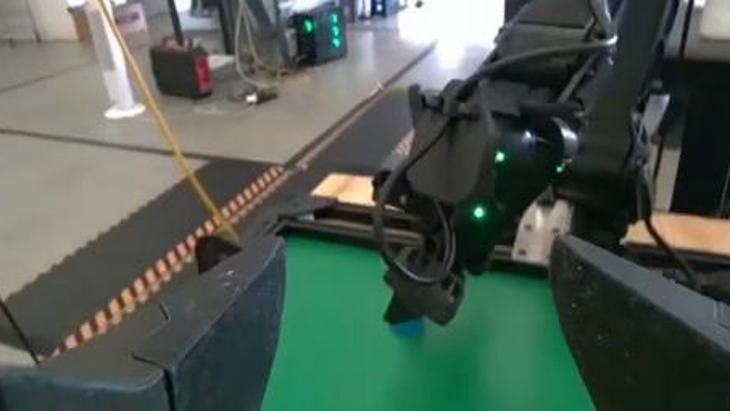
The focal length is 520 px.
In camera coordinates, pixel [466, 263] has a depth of 39.0 centimetres.
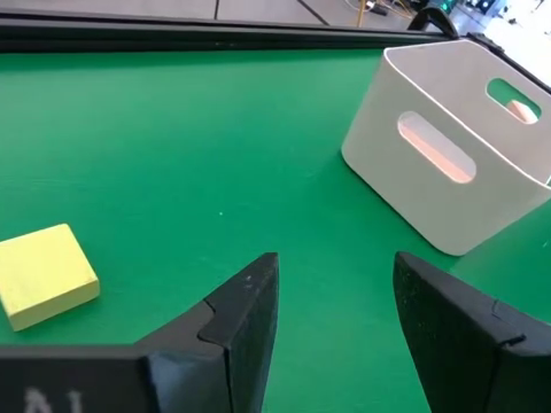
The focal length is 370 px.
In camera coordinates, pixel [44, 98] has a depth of 22.7 centimetres.
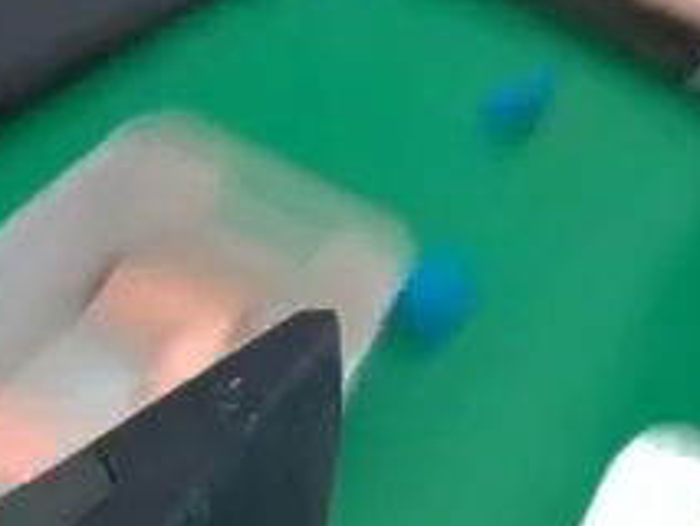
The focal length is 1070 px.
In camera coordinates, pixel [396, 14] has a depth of 68.8 centimetres.
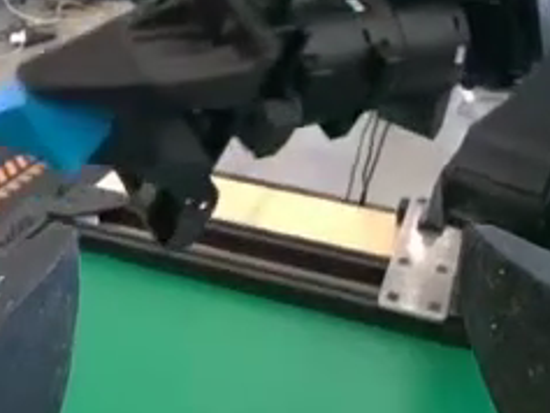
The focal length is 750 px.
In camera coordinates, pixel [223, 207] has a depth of 72.9 centimetres.
